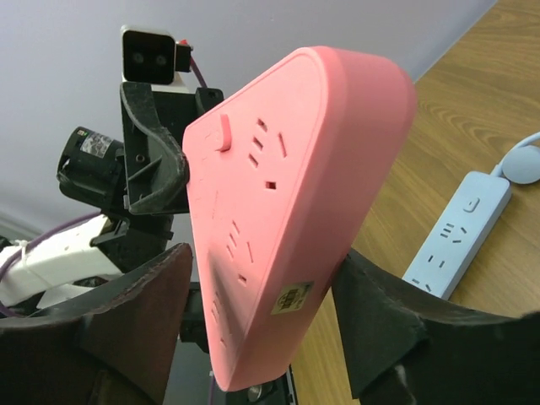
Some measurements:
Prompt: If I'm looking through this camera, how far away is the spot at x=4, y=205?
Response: Its depth is about 673 millimeters.

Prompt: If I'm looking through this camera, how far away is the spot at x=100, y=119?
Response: Its depth is about 597 millimeters.

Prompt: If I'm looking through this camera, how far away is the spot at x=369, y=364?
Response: Its depth is about 90 millimeters.

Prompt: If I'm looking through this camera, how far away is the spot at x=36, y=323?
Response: Its depth is about 61 millimeters.

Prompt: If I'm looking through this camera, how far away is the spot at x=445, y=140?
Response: Its depth is about 457 millimeters.

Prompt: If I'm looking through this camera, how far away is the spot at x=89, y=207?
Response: Its depth is about 690 millimeters.

